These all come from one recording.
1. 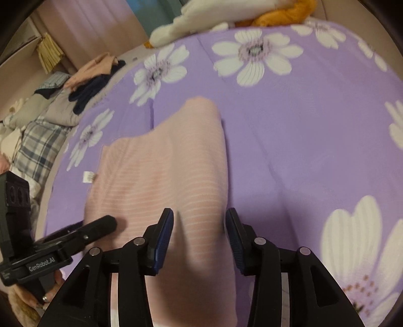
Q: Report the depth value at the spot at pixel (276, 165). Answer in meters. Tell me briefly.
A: Looks like 0.158 m.
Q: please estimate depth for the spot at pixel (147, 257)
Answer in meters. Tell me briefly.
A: That's 0.069 m.
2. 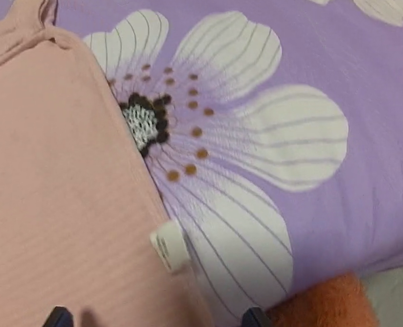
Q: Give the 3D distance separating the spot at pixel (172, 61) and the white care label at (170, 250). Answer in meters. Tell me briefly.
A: It comes to 0.128 m.
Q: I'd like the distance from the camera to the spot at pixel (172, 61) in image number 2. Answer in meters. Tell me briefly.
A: Depth: 0.191 m.
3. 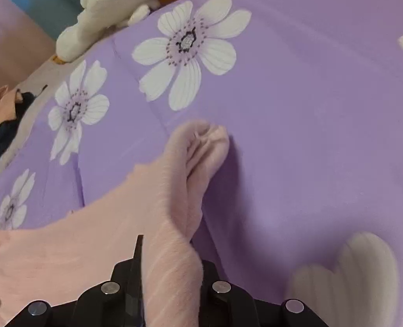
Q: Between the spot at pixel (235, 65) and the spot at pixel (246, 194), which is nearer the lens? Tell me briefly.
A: the spot at pixel (246, 194)
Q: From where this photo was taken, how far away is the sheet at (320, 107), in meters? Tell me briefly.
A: Depth: 0.212 m.
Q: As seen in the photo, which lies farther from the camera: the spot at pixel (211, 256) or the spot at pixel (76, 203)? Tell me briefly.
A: I think the spot at pixel (76, 203).
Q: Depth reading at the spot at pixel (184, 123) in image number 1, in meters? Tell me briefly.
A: Roughly 0.178 m.
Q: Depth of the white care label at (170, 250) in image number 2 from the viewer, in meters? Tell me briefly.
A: That's 0.120 m.
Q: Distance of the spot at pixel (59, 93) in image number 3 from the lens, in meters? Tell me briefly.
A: I'd estimate 0.513 m.
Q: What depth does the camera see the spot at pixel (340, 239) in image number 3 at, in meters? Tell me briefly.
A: It's roughly 0.147 m from the lens.
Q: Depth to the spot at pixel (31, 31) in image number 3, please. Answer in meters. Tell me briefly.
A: Maybe 0.949 m.
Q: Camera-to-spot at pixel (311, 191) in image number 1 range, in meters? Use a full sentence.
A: The spot at pixel (311, 191) in image number 1 sits about 0.129 m away.
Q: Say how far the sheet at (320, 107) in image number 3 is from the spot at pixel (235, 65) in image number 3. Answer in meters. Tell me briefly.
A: They're about 0.134 m apart.
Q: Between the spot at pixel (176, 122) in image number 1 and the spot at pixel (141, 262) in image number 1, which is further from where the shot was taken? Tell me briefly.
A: Farther: the spot at pixel (176, 122) in image number 1
